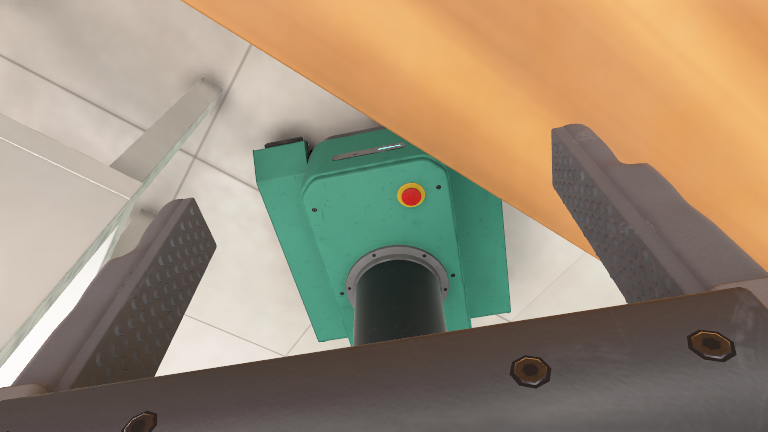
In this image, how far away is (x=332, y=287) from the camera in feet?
3.049

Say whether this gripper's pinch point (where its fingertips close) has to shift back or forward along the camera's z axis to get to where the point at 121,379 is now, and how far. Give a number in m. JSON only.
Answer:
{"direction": "back", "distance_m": 0.048}

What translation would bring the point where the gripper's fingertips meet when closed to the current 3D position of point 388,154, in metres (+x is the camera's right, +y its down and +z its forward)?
(0.011, -0.097, 0.668)

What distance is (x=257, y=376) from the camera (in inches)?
2.60

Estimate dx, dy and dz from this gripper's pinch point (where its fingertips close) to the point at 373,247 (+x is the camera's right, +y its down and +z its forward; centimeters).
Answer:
(-1.6, 6.5, 72.7)

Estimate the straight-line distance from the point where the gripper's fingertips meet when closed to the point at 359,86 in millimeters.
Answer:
52

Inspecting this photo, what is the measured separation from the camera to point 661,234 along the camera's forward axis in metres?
0.092

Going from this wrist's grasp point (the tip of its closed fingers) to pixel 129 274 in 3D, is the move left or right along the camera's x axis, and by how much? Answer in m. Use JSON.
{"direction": "left", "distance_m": 0.060}

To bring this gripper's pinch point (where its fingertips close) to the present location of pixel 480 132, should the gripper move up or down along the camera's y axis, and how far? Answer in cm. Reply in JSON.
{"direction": "up", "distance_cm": 2.6}

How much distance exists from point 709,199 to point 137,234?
3.507 feet

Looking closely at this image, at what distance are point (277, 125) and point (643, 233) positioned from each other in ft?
3.175

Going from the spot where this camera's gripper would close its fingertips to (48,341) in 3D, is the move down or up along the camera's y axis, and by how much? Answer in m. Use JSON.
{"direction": "down", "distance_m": 0.035}

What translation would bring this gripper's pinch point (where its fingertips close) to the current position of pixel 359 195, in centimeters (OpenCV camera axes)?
(-3.8, -2.7, 66.9)

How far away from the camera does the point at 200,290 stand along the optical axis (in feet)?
4.063

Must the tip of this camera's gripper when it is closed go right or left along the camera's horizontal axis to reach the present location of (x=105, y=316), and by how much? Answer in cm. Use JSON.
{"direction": "left", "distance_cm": 5.9}

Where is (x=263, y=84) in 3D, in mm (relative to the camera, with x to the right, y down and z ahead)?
(-239, -261, 957)

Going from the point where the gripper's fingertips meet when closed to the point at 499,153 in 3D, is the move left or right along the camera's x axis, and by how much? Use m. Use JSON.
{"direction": "right", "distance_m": 0.051}

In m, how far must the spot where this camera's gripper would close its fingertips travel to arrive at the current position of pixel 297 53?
0.064

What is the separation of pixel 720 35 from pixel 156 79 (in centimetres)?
98.2

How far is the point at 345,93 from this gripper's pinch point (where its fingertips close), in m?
0.052
